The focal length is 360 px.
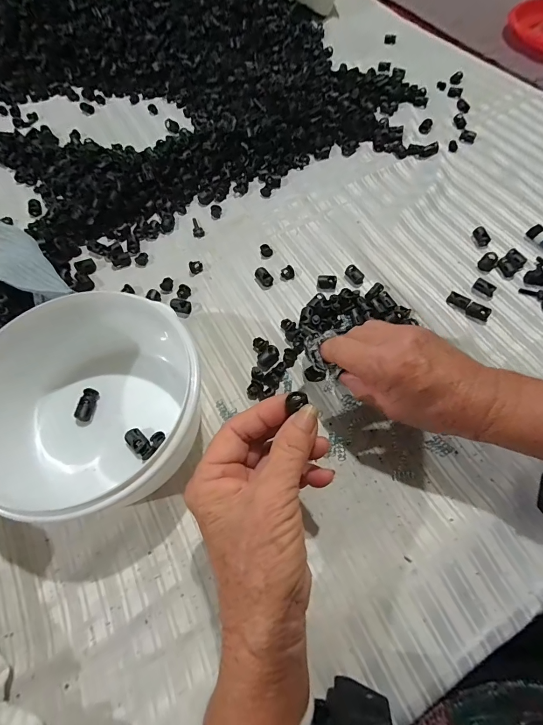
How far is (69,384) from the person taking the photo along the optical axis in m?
0.300

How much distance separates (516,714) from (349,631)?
16.3cm

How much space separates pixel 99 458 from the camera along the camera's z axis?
0.286 metres

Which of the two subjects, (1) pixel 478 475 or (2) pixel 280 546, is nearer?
(2) pixel 280 546

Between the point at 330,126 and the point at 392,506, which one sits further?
the point at 330,126

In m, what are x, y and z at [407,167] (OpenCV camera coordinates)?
(0.172, -0.247, 0.450)

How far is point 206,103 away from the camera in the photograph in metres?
0.505

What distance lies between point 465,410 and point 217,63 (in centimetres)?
58.7

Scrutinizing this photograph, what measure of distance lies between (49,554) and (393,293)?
0.366 m

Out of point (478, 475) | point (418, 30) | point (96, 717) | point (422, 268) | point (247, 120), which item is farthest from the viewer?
point (418, 30)

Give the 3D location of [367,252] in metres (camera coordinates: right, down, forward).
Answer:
(0.104, -0.119, 0.383)

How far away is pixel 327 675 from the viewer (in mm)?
217

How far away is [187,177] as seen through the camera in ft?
1.399

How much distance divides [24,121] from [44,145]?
0.104 m

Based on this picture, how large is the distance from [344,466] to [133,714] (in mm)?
206

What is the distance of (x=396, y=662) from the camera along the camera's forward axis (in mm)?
223

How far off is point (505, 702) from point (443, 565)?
141 mm

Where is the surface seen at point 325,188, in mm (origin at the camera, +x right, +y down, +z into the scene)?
(66, -212, 432)

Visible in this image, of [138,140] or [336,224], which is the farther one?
[138,140]

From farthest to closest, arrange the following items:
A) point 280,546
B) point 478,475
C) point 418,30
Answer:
point 418,30
point 478,475
point 280,546

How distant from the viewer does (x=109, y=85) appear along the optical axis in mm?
539

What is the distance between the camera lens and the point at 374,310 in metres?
0.343

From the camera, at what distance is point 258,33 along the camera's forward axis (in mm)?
559
